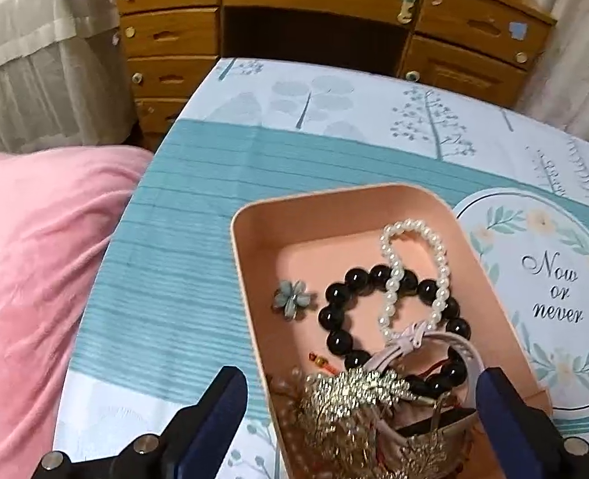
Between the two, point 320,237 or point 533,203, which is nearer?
point 320,237

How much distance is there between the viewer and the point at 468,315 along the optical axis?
7.55 inches

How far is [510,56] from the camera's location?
2.381 feet

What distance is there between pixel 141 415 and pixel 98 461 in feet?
0.377

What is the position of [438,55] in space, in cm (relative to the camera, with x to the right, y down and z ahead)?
(34.9, -49.2, 79.4)

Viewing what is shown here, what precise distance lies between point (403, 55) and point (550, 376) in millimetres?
872

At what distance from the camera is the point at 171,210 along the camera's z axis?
25.3 cm

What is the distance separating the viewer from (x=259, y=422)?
17.2 cm

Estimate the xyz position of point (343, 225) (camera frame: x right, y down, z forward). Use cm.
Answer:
(3.1, -0.9, 23.1)

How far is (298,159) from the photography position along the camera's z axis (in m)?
0.285

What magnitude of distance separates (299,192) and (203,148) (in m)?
0.096

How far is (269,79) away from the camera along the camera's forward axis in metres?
0.360

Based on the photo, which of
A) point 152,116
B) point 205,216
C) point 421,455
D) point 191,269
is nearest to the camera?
point 421,455

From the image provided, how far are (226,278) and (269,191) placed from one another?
0.252 feet

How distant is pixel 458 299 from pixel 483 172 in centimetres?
15.4

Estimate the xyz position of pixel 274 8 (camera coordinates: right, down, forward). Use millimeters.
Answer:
(-78, -596, 789)

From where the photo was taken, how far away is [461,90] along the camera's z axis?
2.797 ft

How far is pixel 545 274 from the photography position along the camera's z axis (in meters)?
0.230

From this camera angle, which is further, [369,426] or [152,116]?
[152,116]

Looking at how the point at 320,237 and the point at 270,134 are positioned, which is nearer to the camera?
the point at 320,237

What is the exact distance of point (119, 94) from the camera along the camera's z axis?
107.9 centimetres

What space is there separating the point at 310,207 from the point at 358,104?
0.591 feet

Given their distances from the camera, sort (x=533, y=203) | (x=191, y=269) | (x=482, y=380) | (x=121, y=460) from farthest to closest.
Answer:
(x=533, y=203), (x=191, y=269), (x=482, y=380), (x=121, y=460)
